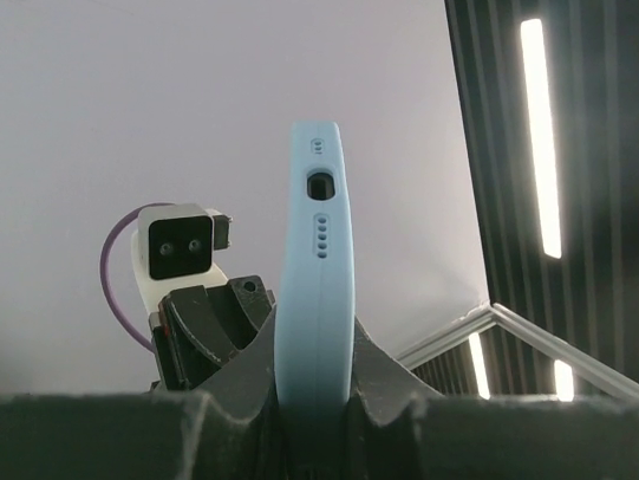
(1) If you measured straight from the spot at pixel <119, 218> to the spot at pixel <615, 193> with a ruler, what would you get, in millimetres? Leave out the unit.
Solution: 2092
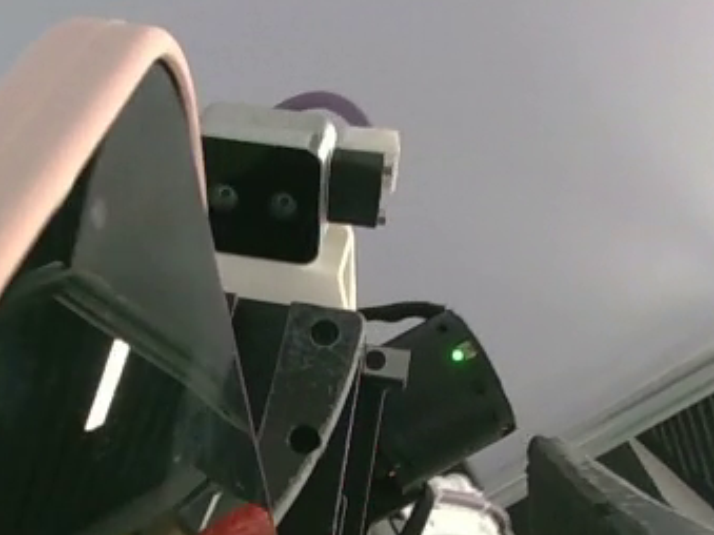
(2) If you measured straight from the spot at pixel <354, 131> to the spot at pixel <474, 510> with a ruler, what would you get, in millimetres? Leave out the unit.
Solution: 328
